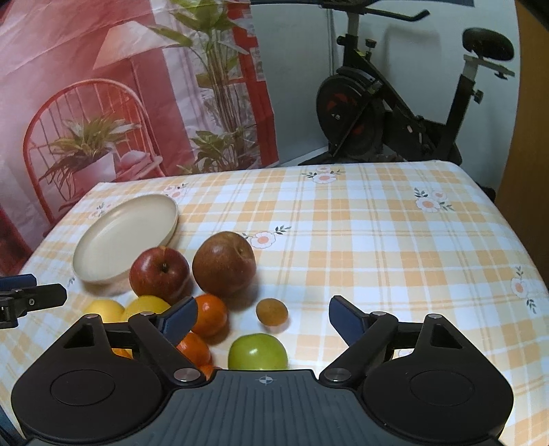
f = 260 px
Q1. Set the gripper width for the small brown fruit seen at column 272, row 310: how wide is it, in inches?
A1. About 1.1 inches.

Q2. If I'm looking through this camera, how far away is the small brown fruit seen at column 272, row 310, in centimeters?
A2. About 21.7 centimeters.

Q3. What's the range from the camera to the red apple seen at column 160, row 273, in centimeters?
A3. About 24.1 centimeters.

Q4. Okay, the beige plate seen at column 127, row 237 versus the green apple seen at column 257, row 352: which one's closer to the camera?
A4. The green apple.

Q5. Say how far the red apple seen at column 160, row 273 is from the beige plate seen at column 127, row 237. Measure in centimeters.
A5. About 18.2 centimeters.

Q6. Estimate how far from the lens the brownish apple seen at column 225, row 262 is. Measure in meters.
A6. About 0.231 meters.

